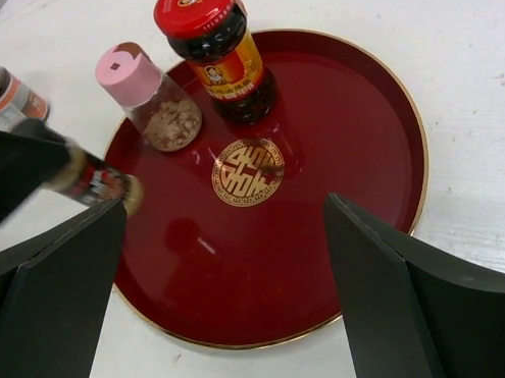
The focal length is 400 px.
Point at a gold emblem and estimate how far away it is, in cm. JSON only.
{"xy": [249, 169], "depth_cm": 36.9}
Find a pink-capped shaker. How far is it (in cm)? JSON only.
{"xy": [160, 109], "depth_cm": 36.5}
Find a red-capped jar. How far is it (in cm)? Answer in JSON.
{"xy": [199, 12], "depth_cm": 28.6}
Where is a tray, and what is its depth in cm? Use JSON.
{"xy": [224, 266], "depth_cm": 33.5}
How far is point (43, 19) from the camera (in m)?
0.64
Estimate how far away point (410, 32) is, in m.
0.39
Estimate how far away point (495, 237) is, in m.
0.28
